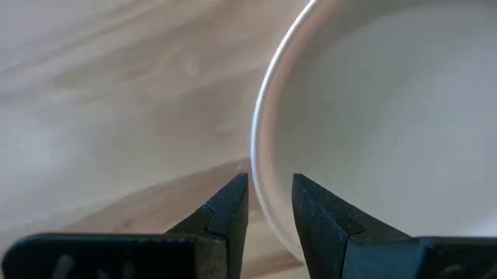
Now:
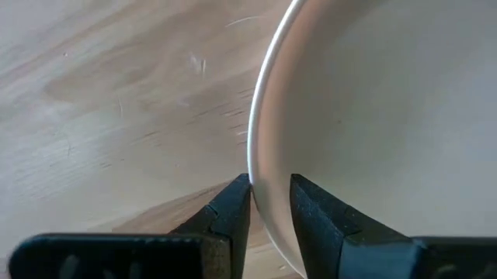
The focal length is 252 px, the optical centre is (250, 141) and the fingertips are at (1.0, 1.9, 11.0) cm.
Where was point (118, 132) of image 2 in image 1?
[114, 121]
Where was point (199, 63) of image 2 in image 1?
[195, 66]
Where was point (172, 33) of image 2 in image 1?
[173, 40]
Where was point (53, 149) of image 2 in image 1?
[51, 133]
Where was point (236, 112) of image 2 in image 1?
[229, 107]
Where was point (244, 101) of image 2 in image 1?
[238, 98]
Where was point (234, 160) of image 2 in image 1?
[226, 147]
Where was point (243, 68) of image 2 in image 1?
[235, 71]
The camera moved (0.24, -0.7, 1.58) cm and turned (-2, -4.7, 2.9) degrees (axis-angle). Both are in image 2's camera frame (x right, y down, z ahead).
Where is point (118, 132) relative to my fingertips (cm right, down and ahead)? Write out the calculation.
In image 1: (114, 121)
Lens distortion: small
Corrected for the turn = (114, 121) rotated by (2, 4.7, -2.9) degrees = (138, 119)
Parallax in x = 138 − 118 = 20 px
Pixels from centre = 138 − 250 = -112 px
Depth = (focal length × move right − pixels from centre × move ahead) ÷ parallax = (252 × 0.24 − (-112) × 1.58) ÷ 20 = (60.48 − (-176.96)) ÷ 20 = 237.44 ÷ 20 = 11.9 cm
Right of the camera = (x − centre x) × depth ÷ focal length = (118 − 250) × 11.9 ÷ 252 = -6.2 cm
Down from the camera = (y − centre y) × depth ÷ focal length = (132 − 141) × 11.9 ÷ 252 = -0.4 cm
From the fingertips = (right, down, depth) − fingertips = (-6.2, -0.4, 11.9) − (1.0, 1.9, 11.0) = (-7.2, -2.3, 0.9) cm
Between the fingers? no
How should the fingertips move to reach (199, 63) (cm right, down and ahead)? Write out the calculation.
In image 1: (195, 66)
Lens distortion: small
Corrected for the turn = (195, 66) rotated by (2, 4.7, -2.9) degrees = (212, 60)
Parallax in x = 212 − 199 = 13 px
Pixels from centre = 212 − 250 = -38 px
Depth = (focal length × move right − pixels from centre × move ahead) ÷ parallax = (252 × 0.24 − (-38) × 1.58) ÷ 13 = (60.48 − (-60.04)) ÷ 13 = 120.52 ÷ 13 = 9.3 cm
Right of the camera = (x − centre x) × depth ÷ focal length = (199 − 250) × 9.3 ÷ 252 = -1.9 cm
Down from the camera = (y − centre y) × depth ÷ focal length = (63 − 141) × 9.3 ÷ 252 = -2.9 cm
From the fingertips = (right, down, depth) − fingertips = (-1.9, -2.9, 9.3) − (1.0, 1.9, 11.0) = (-2.9, -4.8, -1.7) cm
Between the fingers? no
